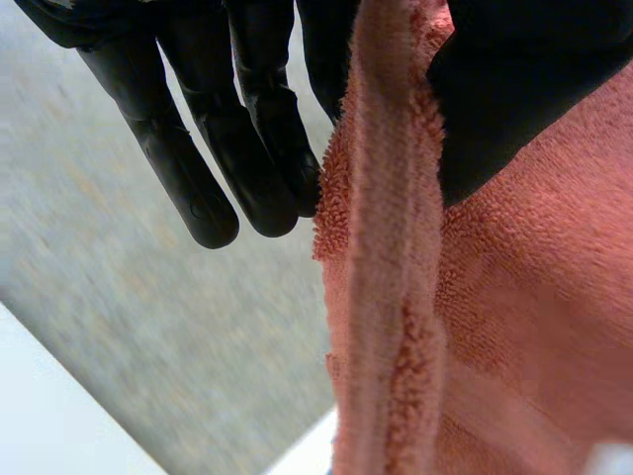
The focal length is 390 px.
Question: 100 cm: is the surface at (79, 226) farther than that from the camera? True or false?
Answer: false

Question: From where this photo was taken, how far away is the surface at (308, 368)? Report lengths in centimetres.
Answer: 72.5

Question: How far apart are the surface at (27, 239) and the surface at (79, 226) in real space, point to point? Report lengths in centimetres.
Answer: 8.2

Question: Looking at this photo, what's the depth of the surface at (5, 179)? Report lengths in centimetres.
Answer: 61.9

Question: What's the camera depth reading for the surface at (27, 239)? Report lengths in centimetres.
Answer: 62.7

